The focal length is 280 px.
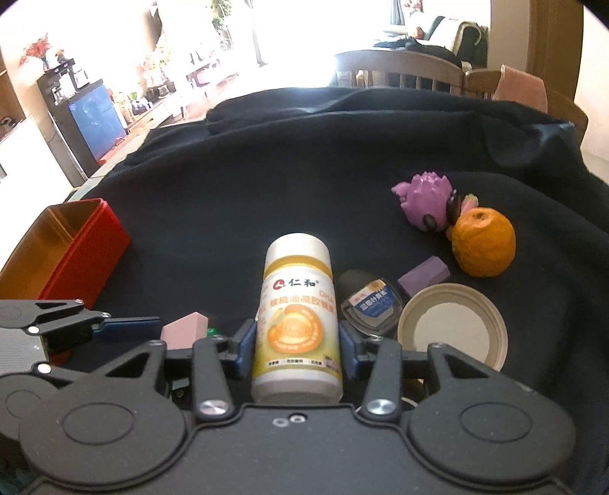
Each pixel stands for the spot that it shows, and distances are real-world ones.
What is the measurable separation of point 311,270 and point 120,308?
0.20 metres

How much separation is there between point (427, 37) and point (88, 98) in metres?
2.90

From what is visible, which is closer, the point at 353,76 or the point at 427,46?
the point at 353,76

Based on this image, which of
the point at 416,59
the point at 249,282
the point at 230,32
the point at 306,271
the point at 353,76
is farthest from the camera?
the point at 230,32

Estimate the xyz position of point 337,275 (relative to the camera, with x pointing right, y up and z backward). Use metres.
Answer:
(0.029, -0.011, -0.220)

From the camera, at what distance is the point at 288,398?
0.10 metres

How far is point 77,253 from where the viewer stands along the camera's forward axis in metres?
0.22

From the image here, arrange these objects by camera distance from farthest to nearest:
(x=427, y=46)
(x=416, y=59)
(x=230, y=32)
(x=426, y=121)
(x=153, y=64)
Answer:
(x=230, y=32)
(x=153, y=64)
(x=427, y=46)
(x=416, y=59)
(x=426, y=121)

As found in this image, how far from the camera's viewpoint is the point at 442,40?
4.528 feet

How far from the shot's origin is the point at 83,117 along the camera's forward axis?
1.46 metres

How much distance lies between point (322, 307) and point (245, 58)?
4.81 meters

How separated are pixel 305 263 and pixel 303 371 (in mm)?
62

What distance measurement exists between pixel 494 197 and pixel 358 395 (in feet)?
0.73

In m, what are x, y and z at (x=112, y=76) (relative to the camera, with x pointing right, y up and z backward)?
(-1.832, 1.802, -1.868)

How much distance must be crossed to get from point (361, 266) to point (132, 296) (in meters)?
0.21

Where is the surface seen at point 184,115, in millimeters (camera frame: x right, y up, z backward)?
(-1313, 1658, -2738)

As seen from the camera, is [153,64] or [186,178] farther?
[153,64]

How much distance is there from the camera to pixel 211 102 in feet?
9.72

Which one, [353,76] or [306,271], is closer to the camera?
[306,271]

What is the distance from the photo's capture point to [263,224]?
0.27 meters

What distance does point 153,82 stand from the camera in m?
2.35

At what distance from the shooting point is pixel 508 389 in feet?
0.17

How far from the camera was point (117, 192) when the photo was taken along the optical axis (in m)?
0.34
